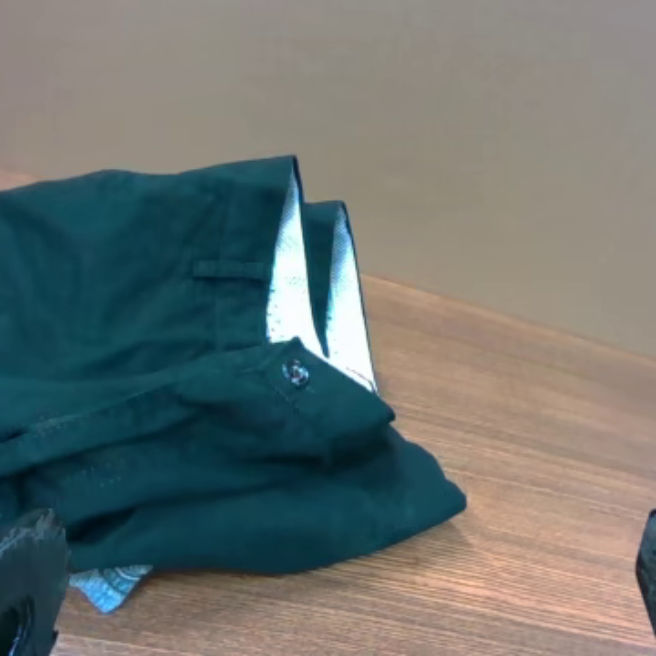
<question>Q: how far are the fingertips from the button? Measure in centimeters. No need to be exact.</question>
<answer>21 centimetres, roughly.</answer>
